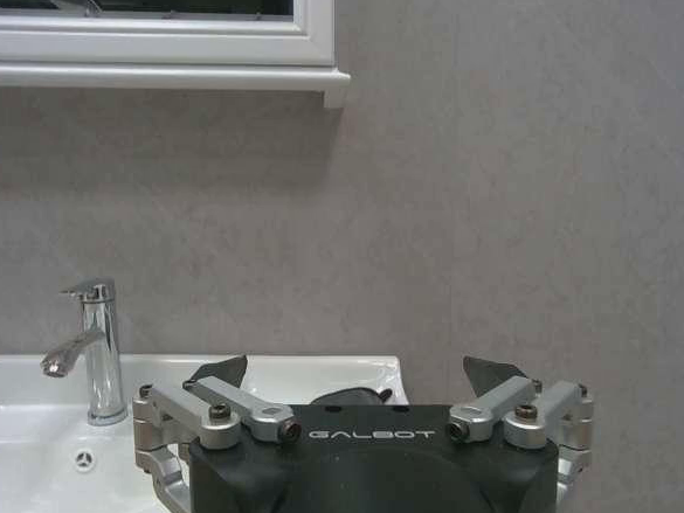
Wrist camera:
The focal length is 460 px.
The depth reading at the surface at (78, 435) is 56.2 centimetres.
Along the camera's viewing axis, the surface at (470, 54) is 65.6 centimetres out.
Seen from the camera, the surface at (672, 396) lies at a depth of 72.2 centimetres.
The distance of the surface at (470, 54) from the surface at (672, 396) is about 61.7 centimetres.
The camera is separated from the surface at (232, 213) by 65.7 centimetres.
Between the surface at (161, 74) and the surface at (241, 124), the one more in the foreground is the surface at (161, 74).
